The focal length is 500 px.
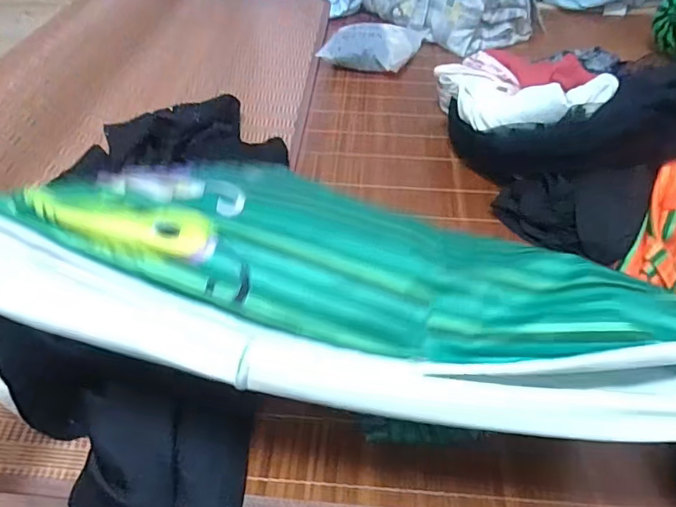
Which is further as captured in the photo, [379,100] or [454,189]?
[379,100]

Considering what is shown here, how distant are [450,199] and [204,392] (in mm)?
449

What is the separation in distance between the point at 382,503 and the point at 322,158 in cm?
53.2

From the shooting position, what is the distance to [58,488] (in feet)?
1.41

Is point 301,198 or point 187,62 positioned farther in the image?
point 187,62

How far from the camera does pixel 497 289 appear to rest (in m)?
0.34

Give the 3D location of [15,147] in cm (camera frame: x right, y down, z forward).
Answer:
(-46.8, -15.5, 72.4)

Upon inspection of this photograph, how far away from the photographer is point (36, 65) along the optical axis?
2.759ft

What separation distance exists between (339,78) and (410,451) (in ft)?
2.54

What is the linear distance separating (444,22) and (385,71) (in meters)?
0.20

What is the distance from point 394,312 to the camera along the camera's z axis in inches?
12.58

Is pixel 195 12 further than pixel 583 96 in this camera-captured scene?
Yes

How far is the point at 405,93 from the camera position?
37.63 inches

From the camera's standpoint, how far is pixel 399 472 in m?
0.44

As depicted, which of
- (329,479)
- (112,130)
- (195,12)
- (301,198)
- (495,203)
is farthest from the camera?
(195,12)

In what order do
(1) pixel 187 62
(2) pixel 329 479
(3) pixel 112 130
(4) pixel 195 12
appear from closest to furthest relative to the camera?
1. (2) pixel 329 479
2. (3) pixel 112 130
3. (1) pixel 187 62
4. (4) pixel 195 12

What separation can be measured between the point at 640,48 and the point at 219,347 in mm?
1281

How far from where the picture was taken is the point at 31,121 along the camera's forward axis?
0.76 metres

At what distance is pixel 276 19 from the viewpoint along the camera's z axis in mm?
1199

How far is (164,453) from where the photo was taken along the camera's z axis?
430 mm

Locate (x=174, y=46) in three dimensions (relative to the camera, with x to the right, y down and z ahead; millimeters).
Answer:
(-359, -454, 1095)

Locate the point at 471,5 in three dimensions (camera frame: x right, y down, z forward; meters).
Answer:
(0.277, -0.515, 1.034)

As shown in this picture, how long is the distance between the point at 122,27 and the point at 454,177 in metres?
0.83
